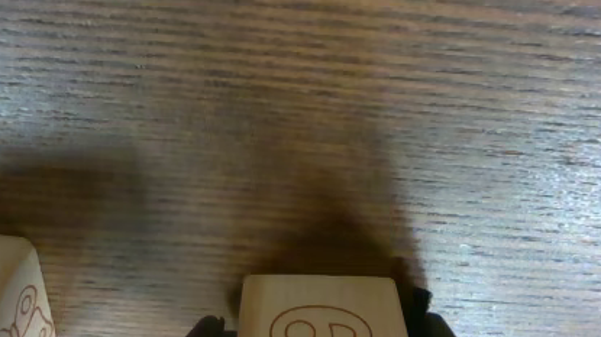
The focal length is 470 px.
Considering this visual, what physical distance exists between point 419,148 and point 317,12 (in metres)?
0.028

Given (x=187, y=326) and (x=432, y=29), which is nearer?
(x=432, y=29)

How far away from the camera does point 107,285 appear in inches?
3.75

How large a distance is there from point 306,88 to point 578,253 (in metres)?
0.063

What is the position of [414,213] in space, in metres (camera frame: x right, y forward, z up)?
(0.021, 0.087, -0.008)

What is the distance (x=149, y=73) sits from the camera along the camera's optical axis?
2.87 inches

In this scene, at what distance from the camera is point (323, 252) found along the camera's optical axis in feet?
0.298

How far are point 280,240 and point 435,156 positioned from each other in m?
0.032

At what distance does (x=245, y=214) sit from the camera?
0.283ft

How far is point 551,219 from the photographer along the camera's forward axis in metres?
0.087

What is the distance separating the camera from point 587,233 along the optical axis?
0.089m

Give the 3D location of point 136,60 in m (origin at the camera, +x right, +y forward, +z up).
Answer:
(-0.025, 0.072, 0.017)

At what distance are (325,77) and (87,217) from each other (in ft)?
0.167

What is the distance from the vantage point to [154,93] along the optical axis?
0.075 metres

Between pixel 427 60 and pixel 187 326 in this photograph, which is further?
pixel 187 326

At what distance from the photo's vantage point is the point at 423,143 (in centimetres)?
7.9

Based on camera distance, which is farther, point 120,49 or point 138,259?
point 138,259

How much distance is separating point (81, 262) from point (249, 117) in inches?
1.85

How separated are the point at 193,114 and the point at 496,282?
0.223 feet

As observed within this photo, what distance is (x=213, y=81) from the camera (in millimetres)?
74

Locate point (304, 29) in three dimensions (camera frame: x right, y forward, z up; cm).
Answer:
(0.1, 7.0, 2.1)
